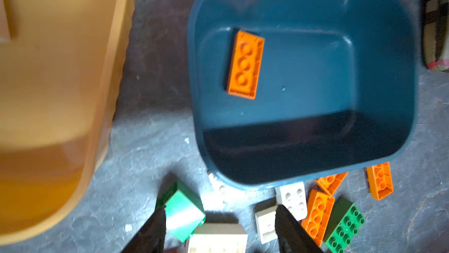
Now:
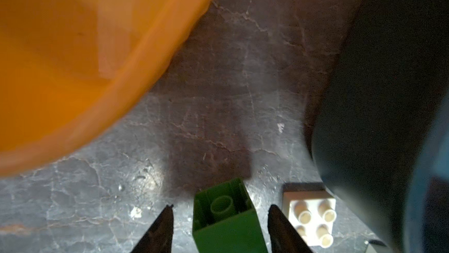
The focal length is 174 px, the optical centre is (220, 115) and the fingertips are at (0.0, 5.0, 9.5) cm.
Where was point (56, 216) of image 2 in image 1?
out of view
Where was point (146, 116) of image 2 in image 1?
[110, 173]
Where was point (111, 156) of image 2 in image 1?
[100, 204]
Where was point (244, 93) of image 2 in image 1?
[158, 134]
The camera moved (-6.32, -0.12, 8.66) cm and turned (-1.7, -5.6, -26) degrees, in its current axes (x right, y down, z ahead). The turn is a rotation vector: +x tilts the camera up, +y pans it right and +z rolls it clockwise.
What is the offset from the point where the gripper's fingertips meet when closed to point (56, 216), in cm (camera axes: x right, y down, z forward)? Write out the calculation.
Same point in image 1: out of view, so can't triangulate
Depth by eye ~ 10.3 cm
Right of the camera ~ -9.7 cm
Down from the camera ~ 5.6 cm
From the fingertips = (right, down, depth) - fingertips = (-9.7, 5.6, 10.3) - (0.0, 5.0, 9.5) = (-9.7, 0.6, 0.8) cm
Would closing now pinch that exact spot? no
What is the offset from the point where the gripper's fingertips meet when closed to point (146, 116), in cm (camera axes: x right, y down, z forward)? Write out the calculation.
Same point in image 1: (110, 173)
Lens distortion: small
With the camera's turn undone = (110, 173) rotated by (1.7, 5.6, 26) degrees = (121, 117)
Shift in x = 121 - 146 = -25 px
Pixels from centre = 121 - 220 = -99 px
Depth = (focal length * move right - pixels from centre * move ahead) / shift = (174 * (-6.32) - (-99) * 8.66) / (-25) = (-1099.68 - (-857.34)) / (-25) = -242.34 / (-25) = 9.7 cm
Right of the camera = (x - centre x) * depth / focal length = (146 - 220) * 9.7 / 174 = -4.1 cm
Down from the camera = (y - centre y) * depth / focal length = (116 - 115) * 9.7 / 174 = 0.1 cm
From the fingertips = (right, down, depth) - fingertips = (-4.1, 0.1, 9.7) - (0.0, 5.0, 9.5) = (-4.1, -4.9, 0.2) cm
Would closing now pinch that exact spot? no
